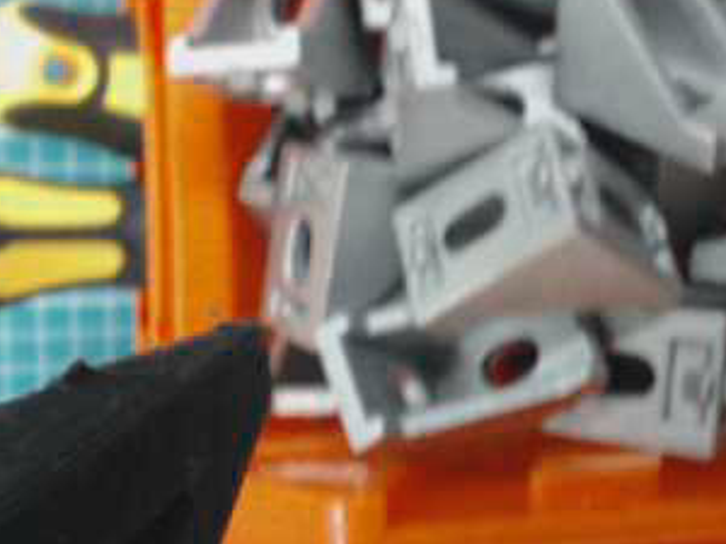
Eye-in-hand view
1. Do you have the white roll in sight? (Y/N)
N
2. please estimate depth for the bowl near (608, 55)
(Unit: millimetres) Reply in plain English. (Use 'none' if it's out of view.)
none
3. Find the container rack and give the pixel. (Use 'none' if it's out of view.)
(528, 530)
4. Which is at less depth: pixel (603, 361) or pixel (59, 126)? Reply in plain English.
Pixel (603, 361) is the nearer one.
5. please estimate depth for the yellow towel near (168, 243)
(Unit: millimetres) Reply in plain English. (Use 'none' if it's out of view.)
none
